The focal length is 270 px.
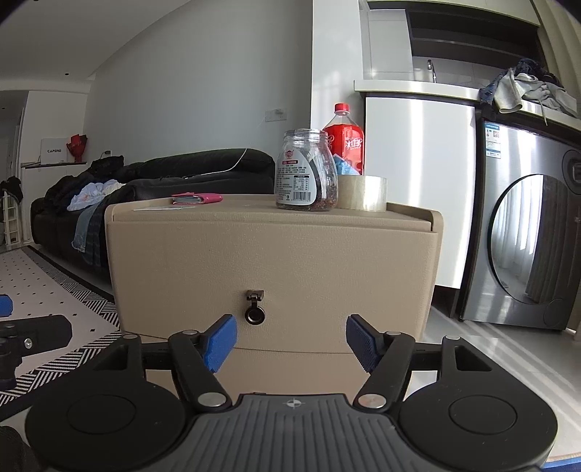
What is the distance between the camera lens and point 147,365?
0.08 meters

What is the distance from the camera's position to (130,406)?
4.8cm

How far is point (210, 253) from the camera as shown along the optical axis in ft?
0.97

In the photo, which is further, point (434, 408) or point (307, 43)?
point (307, 43)

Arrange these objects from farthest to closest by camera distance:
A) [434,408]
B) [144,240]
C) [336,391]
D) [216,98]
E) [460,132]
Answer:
[216,98] > [460,132] > [336,391] > [144,240] > [434,408]

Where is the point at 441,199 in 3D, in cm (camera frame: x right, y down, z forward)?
(58.4, -22.9, 92.9)

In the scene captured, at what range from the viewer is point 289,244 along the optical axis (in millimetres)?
290

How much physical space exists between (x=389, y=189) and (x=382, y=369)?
3.466 feet

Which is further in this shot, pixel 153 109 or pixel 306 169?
pixel 153 109

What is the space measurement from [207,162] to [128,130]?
1759mm

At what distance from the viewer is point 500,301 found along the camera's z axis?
84.4cm

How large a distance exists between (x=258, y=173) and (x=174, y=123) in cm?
127.0

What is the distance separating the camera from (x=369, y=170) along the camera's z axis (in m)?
1.03

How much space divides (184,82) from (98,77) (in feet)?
7.64

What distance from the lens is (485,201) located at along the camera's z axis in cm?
80.5

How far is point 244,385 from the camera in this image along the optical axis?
338mm

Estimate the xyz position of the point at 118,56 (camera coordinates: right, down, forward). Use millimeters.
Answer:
(-2388, -2765, 2340)
